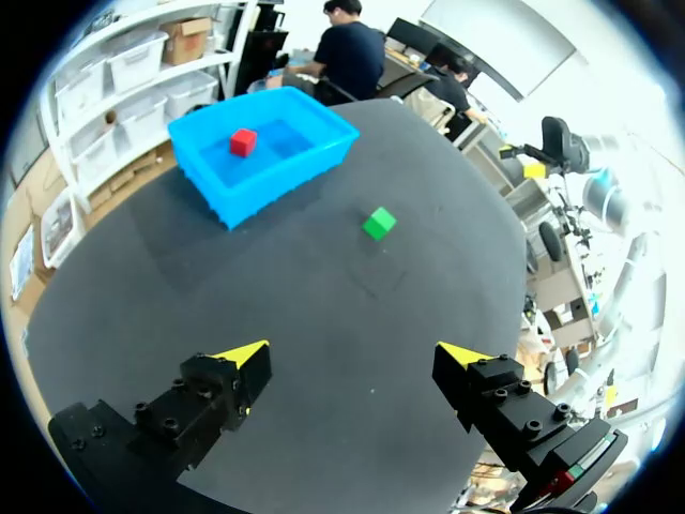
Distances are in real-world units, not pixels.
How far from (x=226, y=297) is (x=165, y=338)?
0.270ft

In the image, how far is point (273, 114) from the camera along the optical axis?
1.045 feet

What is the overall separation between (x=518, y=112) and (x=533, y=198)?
106.0cm

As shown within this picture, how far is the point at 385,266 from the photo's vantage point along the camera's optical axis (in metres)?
0.307

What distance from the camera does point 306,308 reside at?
23.6 centimetres

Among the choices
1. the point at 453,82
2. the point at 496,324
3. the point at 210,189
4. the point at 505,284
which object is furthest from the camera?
the point at 453,82

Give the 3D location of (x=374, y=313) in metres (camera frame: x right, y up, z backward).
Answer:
(0.026, -0.062, -0.269)

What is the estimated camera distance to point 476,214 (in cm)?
50.4

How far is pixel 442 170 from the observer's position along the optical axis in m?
0.520

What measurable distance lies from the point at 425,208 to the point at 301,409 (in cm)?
38.4

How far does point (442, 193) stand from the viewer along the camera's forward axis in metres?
0.464

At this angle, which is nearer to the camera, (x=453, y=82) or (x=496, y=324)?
(x=496, y=324)

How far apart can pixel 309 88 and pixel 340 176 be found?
3.037ft

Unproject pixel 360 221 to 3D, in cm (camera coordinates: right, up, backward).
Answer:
(1.1, 5.9, -32.2)

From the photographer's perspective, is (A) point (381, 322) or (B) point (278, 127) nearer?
(A) point (381, 322)

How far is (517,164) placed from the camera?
2037 mm

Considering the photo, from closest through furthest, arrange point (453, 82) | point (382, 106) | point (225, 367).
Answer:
point (225, 367), point (382, 106), point (453, 82)

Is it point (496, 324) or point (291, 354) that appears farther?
point (496, 324)

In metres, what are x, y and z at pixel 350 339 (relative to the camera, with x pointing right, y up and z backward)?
(-0.002, -0.087, -0.242)

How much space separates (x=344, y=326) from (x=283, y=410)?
0.115m

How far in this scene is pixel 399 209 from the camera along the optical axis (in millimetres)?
371

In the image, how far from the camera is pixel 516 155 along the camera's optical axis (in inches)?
13.05

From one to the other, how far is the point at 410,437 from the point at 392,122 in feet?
2.239
